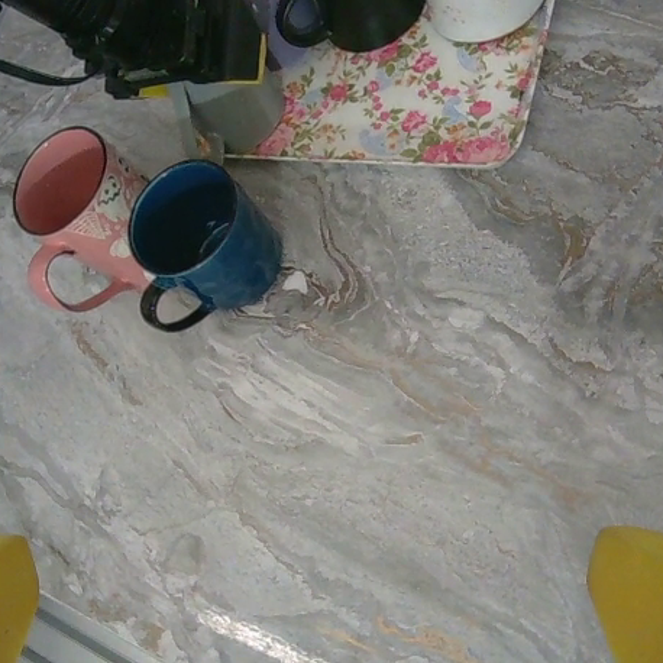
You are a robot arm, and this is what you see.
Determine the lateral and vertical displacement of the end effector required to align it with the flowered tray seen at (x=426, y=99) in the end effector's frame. Move 9.3 cm to the right and 5.9 cm up.
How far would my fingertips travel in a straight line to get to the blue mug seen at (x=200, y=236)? I'd put it at 40.4 cm.
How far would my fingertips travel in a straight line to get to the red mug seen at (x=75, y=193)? I'd put it at 43.3 cm.
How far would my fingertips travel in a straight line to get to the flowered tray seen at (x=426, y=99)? I'd put it at 42.4 cm.
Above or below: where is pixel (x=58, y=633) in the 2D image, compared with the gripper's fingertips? Pixel (x=58, y=633) appears below the gripper's fingertips in the 2D image.
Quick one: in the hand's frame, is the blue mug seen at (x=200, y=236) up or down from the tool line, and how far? For the arm to point straight at the blue mug seen at (x=200, y=236), its up/down shift in the tool frame is 4.6 cm down.
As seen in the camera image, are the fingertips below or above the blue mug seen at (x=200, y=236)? In the camera image, the fingertips are below the blue mug seen at (x=200, y=236).
